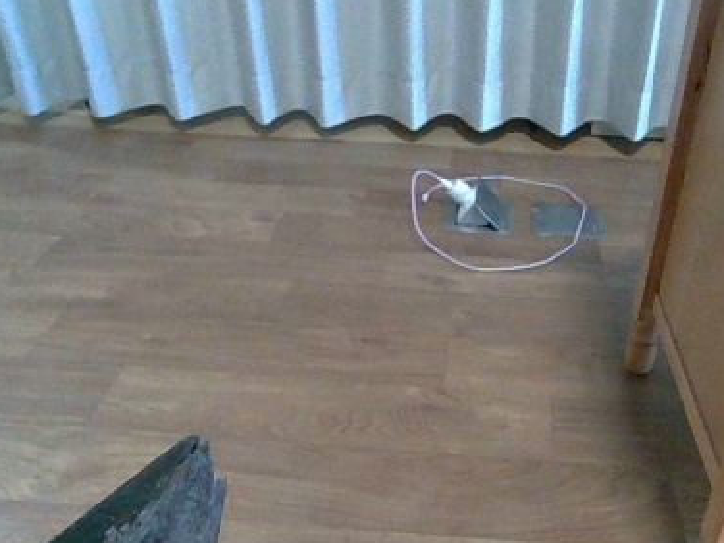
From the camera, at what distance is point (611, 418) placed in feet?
2.930

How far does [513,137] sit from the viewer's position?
169.4 cm

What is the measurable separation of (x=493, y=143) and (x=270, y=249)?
632mm

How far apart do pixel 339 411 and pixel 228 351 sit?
0.193m

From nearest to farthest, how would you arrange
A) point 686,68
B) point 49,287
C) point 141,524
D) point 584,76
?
point 141,524 < point 686,68 < point 49,287 < point 584,76

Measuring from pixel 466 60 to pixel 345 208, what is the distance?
44.1cm

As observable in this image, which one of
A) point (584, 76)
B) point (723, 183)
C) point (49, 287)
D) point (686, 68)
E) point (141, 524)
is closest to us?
point (141, 524)

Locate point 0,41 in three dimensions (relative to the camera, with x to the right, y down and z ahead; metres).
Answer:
(-0.740, -0.473, 1.704)

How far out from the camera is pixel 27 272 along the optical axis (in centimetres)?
121.9

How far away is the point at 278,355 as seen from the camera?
1026 mm

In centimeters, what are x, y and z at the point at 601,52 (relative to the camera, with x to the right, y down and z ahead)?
(49.1, -44.8, 155.0)

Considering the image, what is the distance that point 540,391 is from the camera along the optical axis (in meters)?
0.942

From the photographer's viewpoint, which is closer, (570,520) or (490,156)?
(570,520)

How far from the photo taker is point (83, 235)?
132.0 centimetres

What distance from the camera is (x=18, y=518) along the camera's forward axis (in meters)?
0.804

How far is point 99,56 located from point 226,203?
48.6 centimetres

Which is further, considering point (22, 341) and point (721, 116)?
point (22, 341)

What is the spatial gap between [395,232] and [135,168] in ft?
1.838

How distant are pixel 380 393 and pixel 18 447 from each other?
0.412 metres

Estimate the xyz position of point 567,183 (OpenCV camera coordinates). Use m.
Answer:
(0.403, -0.172, 1.483)

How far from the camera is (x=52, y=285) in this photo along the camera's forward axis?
118.5 cm

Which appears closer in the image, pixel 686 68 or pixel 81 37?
pixel 686 68

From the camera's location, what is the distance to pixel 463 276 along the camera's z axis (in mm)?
1186
